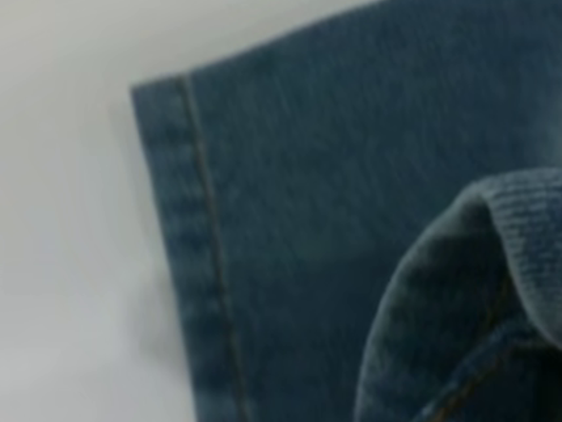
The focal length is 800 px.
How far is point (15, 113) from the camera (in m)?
0.252
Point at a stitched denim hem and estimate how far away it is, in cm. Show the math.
Location: (168, 126)
Edges: (179, 314), (227, 305)
Apparent span = √((227 − 179)² + (314 − 305)²) = 49 px
True span ≈ 1.4 cm
Distance from the camera = focal length × true span ÷ apparent span = 800 × 1.4 ÷ 49 = 22.9 cm
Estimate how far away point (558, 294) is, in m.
0.113
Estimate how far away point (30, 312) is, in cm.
24.0
